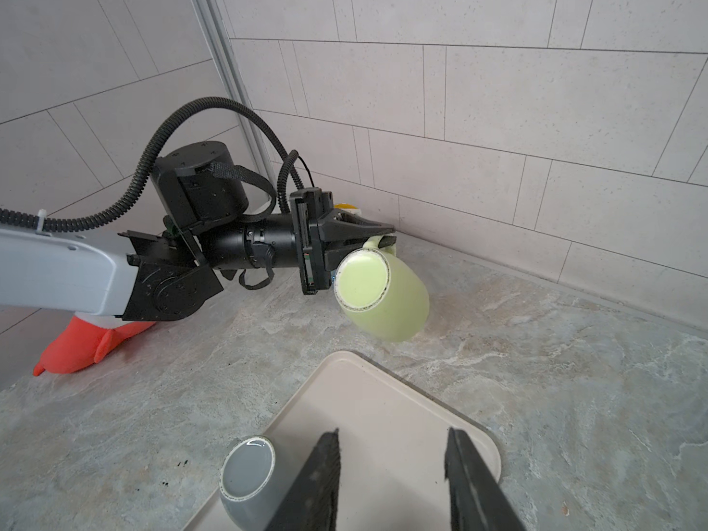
Operator: If the light green mug seen at [381, 293] is going to bump into the grey ceramic mug seen at [256, 474] by moving sideways, it has to move which way in the picture, left or right?
Robot: Left
Operator: To shift a zoomed-in viewing window from the grey ceramic mug seen at [256, 474] over to the light green mug seen at [381, 293], would the window move right or left?
Robot: Right
